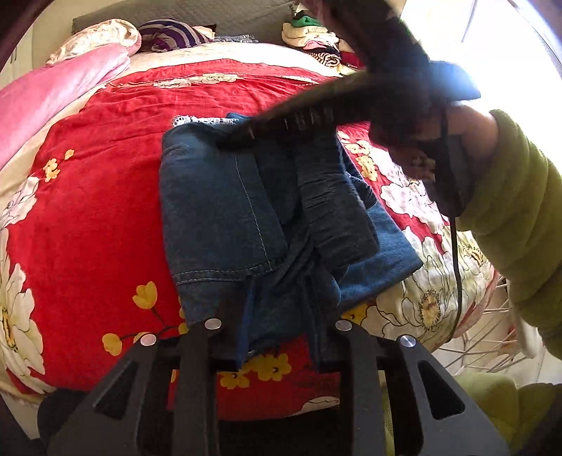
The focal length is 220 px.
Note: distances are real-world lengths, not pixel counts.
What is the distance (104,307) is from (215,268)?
0.304 ft

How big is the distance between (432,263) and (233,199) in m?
0.21

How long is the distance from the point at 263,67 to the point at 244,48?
0.67 metres

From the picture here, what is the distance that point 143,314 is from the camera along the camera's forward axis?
0.377 ft

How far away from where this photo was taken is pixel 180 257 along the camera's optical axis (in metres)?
0.12

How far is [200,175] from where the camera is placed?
0.13 meters

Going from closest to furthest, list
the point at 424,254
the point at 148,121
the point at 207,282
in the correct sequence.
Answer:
the point at 207,282
the point at 424,254
the point at 148,121

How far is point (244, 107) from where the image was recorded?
0.951 feet

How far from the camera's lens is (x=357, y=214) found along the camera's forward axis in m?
0.12

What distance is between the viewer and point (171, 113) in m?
0.24

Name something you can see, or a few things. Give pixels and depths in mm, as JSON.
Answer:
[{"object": "jeans", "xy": [246, 210], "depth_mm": 130}]

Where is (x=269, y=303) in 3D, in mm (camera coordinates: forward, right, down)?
(114, -5, 40)

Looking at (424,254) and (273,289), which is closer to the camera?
(273,289)

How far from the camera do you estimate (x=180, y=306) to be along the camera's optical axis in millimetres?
125

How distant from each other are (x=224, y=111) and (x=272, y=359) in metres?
0.31

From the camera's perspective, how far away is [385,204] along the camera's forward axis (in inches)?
8.68

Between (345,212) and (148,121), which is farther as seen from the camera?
(148,121)

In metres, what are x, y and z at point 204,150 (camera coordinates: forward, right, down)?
(0.147, -0.056, -0.061)
